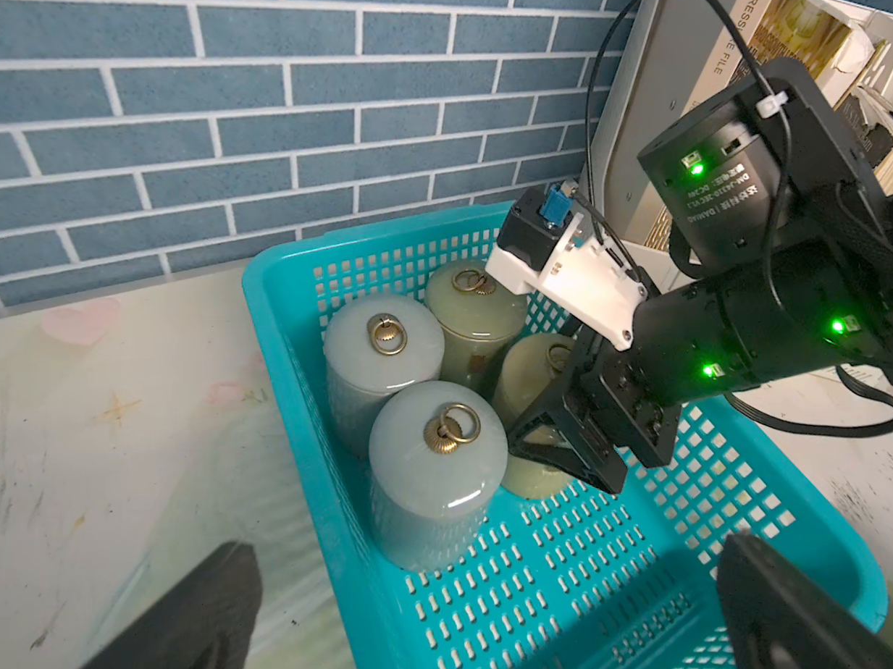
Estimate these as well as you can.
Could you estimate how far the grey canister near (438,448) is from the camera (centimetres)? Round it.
The grey canister near (438,448) sits about 27 centimetres away.
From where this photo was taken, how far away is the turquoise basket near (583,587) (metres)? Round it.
I'd estimate 0.32 metres.
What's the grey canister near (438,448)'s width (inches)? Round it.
Close to 3 inches.
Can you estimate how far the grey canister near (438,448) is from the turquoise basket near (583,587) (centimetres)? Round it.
~15 centimetres
